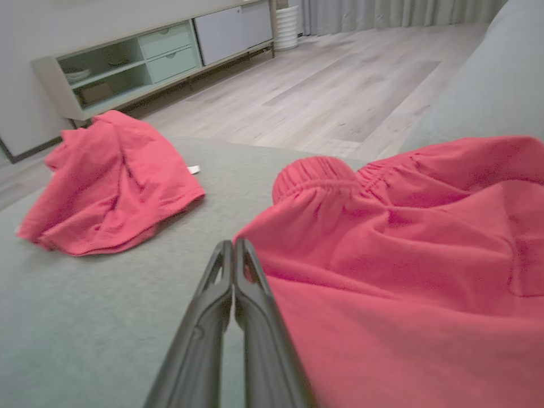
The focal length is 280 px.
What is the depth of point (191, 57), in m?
2.036
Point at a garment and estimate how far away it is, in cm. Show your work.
Pixel: (123, 185)
Edge pixels: (33, 241), (165, 139)
Size in the image = √((165 - 33)² + (241 - 139)²) = 167 px
Real size ≈ 18.1 cm
Distance from the camera = focal length · real size / size in the image = 280 · 18.1 / 167 = 30.3 cm
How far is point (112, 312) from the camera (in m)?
0.185
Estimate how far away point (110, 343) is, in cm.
16.8
